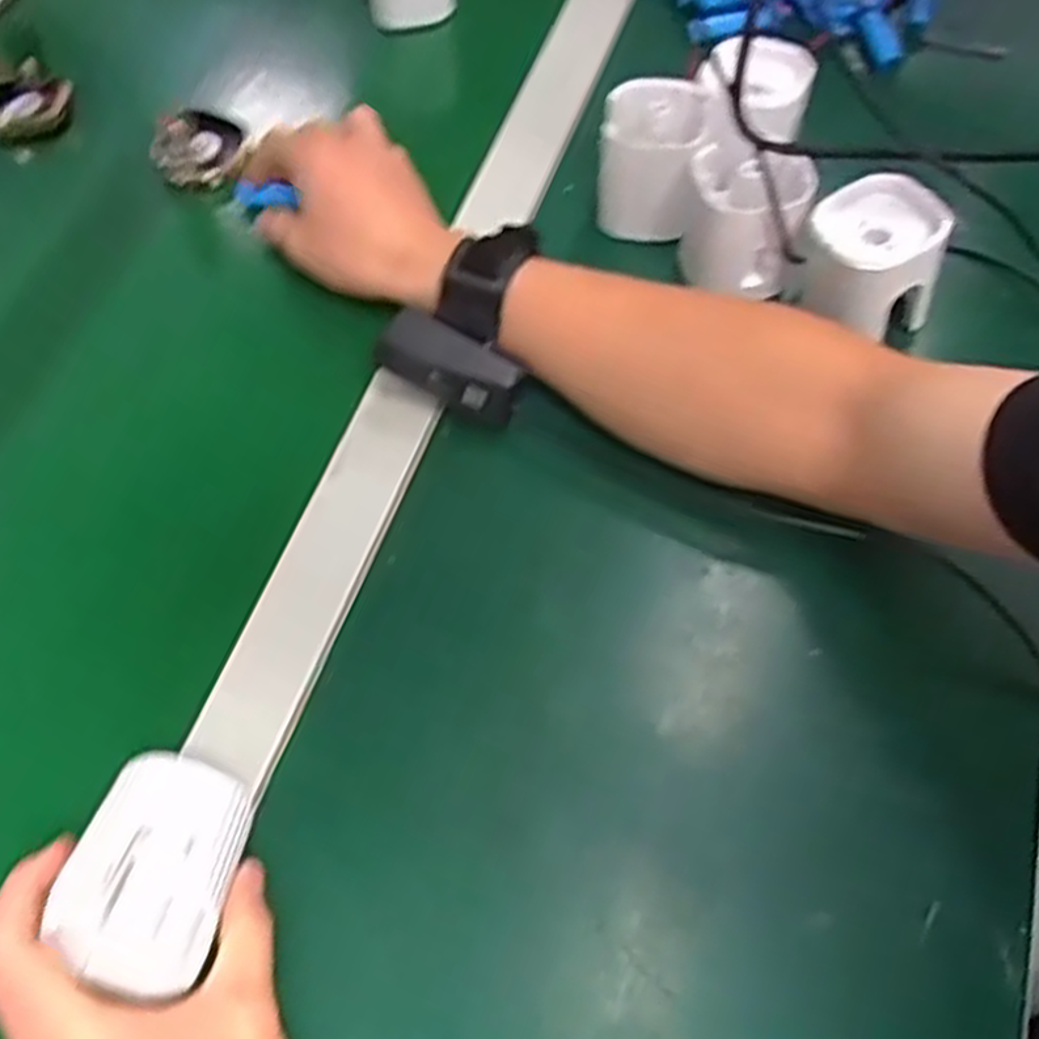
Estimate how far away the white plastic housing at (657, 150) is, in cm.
56.1
